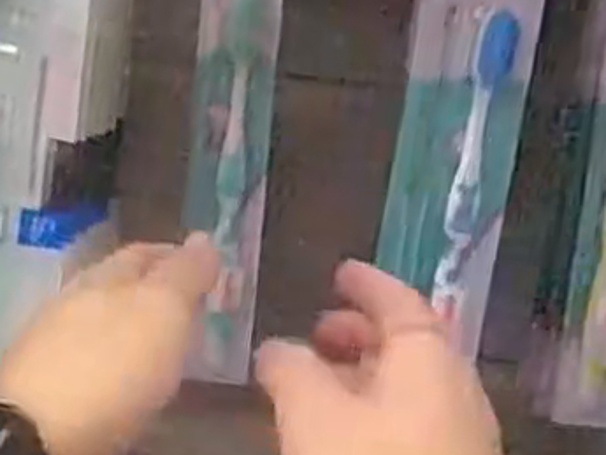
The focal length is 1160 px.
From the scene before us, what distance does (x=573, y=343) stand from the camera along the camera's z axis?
22.49 inches

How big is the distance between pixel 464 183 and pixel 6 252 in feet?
0.645

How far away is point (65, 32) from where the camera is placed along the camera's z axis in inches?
18.47

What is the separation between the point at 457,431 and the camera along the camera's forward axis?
1.153 feet

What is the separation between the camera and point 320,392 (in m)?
0.353

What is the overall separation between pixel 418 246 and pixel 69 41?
174mm

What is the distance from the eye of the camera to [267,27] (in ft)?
1.756

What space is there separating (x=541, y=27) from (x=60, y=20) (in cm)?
20.0

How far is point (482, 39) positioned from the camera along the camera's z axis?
1.609 feet

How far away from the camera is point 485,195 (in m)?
0.506

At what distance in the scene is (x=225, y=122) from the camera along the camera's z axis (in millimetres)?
543

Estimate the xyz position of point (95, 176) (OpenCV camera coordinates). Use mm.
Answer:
(-94, -23, 520)

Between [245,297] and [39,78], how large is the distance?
5.93 inches

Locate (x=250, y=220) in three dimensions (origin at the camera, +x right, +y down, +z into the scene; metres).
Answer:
(-0.026, -0.003, 0.550)

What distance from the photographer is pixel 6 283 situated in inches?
18.93

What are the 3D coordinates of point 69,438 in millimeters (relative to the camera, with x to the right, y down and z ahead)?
(-67, 61, 327)

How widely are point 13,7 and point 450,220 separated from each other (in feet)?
0.668
